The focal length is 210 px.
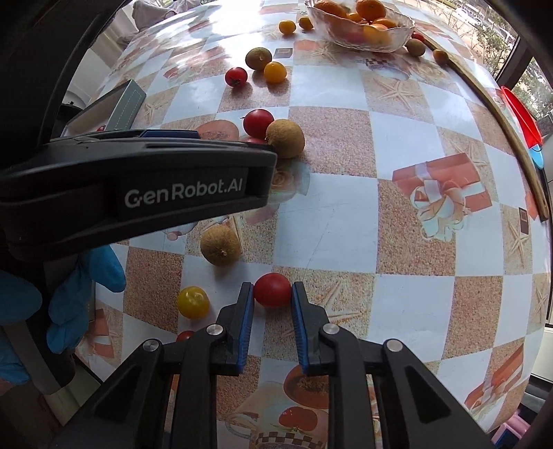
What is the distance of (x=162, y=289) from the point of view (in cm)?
14.7

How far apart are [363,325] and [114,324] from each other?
21.4 centimetres

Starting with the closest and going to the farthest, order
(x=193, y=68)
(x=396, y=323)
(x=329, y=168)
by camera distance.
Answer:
(x=396, y=323) → (x=329, y=168) → (x=193, y=68)

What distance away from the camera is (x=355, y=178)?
0.435 feet

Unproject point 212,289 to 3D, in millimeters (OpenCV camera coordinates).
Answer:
(-40, 37, 139)

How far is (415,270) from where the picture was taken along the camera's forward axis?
0.377 feet

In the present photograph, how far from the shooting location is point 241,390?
0.395ft

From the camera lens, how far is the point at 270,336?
0.13 m

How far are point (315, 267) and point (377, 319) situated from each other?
0.175 ft

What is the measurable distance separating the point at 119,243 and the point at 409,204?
243mm

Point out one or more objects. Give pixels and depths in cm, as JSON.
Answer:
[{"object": "red tomato", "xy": [272, 289], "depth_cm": 11.3}, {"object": "tablecloth", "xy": [345, 214], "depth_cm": 13.0}, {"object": "yellow tomato", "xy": [193, 301], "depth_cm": 12.2}, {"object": "brown round fruit", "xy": [220, 245], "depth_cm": 12.1}]

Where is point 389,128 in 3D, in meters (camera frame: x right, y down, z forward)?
(0.093, -0.085, 0.134)

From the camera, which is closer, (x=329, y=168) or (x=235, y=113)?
(x=329, y=168)

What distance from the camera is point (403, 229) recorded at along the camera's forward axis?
121 mm

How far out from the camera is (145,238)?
0.519 ft

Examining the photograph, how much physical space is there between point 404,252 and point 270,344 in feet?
0.35

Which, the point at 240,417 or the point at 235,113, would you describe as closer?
the point at 240,417

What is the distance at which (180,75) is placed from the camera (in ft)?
0.64
